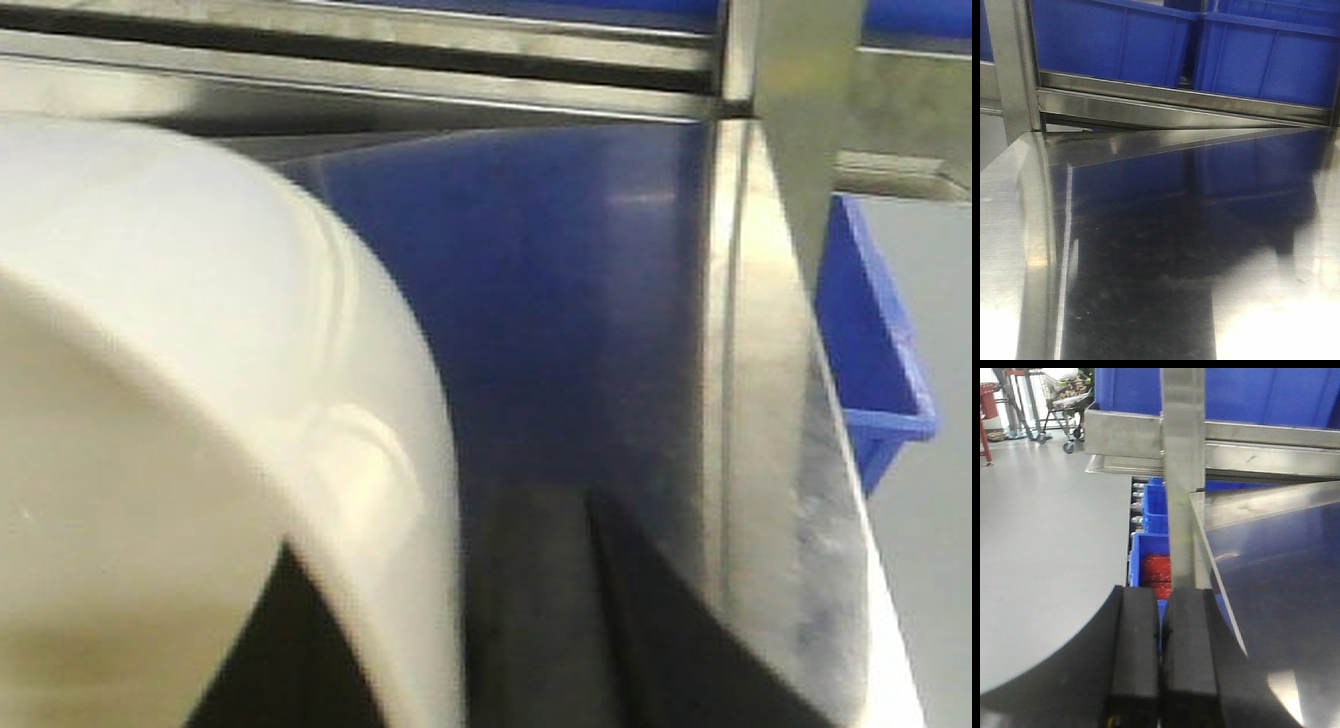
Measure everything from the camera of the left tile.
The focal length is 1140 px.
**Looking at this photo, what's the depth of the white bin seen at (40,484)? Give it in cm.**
It's roughly 15.9cm from the lens.

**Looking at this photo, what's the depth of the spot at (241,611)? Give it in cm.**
It's roughly 16.3cm from the lens.

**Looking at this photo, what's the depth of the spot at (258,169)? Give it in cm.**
It's roughly 13.0cm from the lens.

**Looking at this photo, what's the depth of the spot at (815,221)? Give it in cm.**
It's roughly 62.1cm from the lens.

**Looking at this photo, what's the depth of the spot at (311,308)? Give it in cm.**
It's roughly 10.3cm from the lens.

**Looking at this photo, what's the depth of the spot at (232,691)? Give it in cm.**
It's roughly 8.2cm from the lens.

